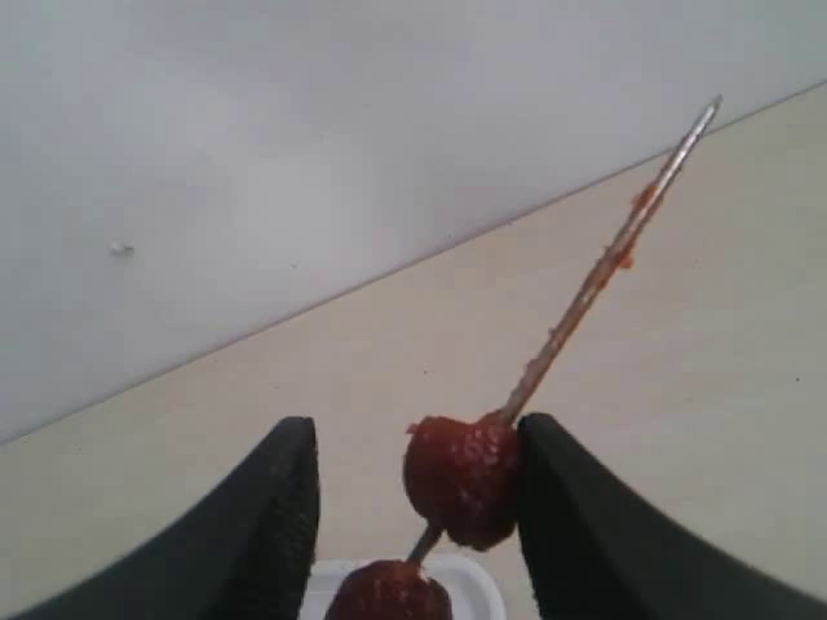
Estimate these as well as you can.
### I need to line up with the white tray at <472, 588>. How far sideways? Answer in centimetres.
right 2.9 centimetres

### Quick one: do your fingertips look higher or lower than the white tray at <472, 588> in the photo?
higher

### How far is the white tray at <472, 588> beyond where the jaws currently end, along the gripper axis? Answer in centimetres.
13.5 centimetres

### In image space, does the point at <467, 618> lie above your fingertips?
no

